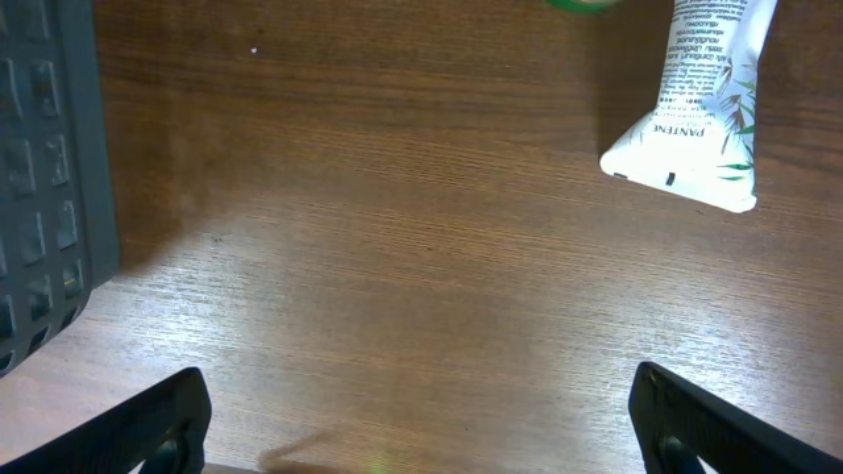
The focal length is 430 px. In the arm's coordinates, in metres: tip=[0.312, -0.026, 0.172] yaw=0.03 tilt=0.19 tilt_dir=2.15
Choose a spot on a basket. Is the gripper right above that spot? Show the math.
Basket: pixel (38, 198)
Where the gripper would land: (450, 207)
Error right in the picture ≈ -0.210 m
Error up in the picture ≈ 0.013 m
Picture right, in the arm's axes = (cos(yaw), sin(yaw)) = (cos(0.03), sin(0.03)) = (1.000, 0.030)
Picture up, in the arm's axes = (-sin(yaw), cos(yaw)) = (-0.030, 1.000)
Move = error right * picture right + error up * picture up = -0.210 * (1.000, 0.030) + 0.013 * (-0.030, 1.000) = (-0.210, 0.007) m
Target = tip + move = (0.312, -0.026) + (-0.210, 0.007) = (0.102, -0.019) m
Length of the move = sqrt((-0.210)^2 + 0.007^2) = 0.210 m
Lined up (within 0.02 m)? 0.210 >= 0.02, so no
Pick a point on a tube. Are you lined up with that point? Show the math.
Tube: pixel (697, 119)
Where the gripper would land: (450, 207)
Error right in the picture ≈ 0.114 m
Error up in the picture ≈ 0.057 m
Picture right, in the arm's axes = (cos(yaw), sin(yaw)) = (cos(0.03), sin(0.03)) = (1.000, 0.030)
Picture up, in the arm's axes = (-sin(yaw), cos(yaw)) = (-0.030, 1.000)
Move = error right * picture right + error up * picture up = 0.114 * (1.000, 0.030) + 0.057 * (-0.030, 1.000) = (0.112, 0.060) m
Target = tip + move = (0.312, -0.026) + (0.112, 0.060) = (0.424, 0.034) m
Length of the move = sqrt(0.112^2 + 0.060^2) = 0.127 m
Lined up (within 0.02 m)? 0.127 >= 0.02, so no
